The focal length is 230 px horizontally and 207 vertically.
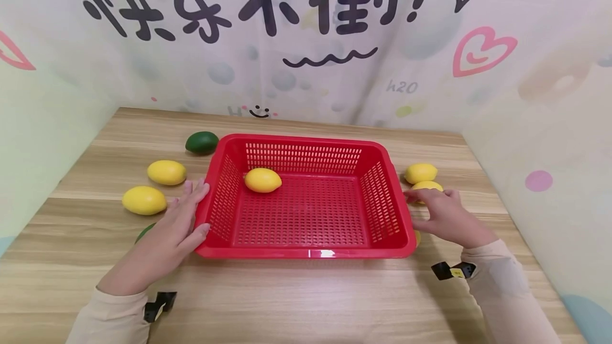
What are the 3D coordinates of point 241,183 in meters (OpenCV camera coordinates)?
(-0.143, 0.029, 0.500)

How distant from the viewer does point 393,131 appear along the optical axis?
692mm

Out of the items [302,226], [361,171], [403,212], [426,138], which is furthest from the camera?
[426,138]

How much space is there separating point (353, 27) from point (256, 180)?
377mm

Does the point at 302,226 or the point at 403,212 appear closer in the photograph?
the point at 403,212

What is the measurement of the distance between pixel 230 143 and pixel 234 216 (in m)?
0.161

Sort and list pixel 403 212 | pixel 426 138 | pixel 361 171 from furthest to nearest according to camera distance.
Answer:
pixel 426 138 → pixel 361 171 → pixel 403 212

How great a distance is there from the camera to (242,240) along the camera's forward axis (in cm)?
43.7

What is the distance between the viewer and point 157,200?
16.73 inches

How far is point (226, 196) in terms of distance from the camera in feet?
1.419

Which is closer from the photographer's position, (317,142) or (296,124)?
(317,142)

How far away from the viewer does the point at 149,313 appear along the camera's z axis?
29.9 cm

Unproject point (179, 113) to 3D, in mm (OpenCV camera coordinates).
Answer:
(-352, -179, 631)

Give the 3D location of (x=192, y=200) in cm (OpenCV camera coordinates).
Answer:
(-17.5, 4.7, 34.6)

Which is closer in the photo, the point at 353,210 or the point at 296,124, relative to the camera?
the point at 353,210

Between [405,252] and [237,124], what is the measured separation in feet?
1.708

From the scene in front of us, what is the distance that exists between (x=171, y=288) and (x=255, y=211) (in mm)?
194

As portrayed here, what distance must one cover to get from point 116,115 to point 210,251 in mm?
489

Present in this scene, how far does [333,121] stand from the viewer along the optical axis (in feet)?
2.188

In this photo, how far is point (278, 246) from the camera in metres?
0.437

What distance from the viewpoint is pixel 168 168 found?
0.461 m

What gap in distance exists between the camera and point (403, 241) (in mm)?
376

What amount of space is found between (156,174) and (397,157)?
57.0cm
